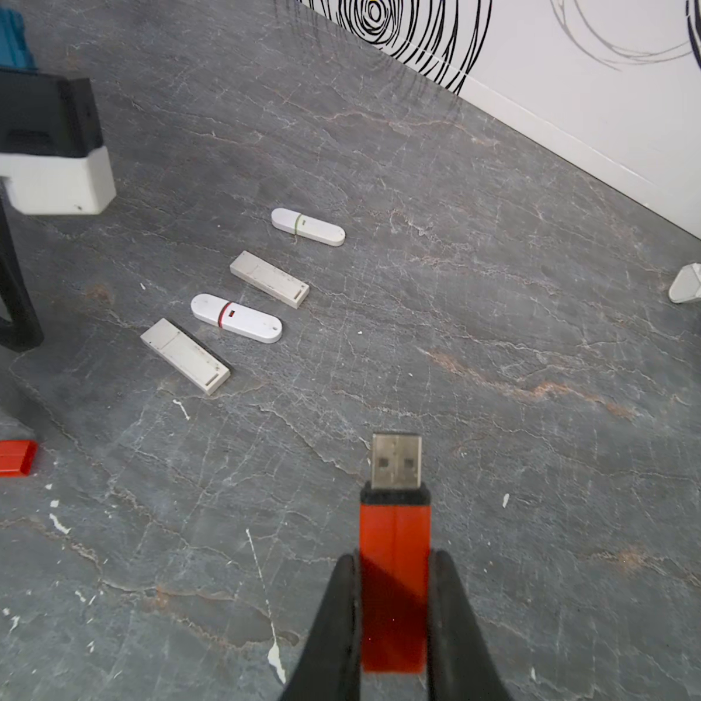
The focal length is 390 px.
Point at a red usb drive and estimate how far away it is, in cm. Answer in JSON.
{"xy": [394, 495], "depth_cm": 9.2}
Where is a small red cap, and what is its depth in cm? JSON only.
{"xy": [12, 454], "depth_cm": 20.2}
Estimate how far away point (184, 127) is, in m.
0.35
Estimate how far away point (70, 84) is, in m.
0.14
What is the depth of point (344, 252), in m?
0.32
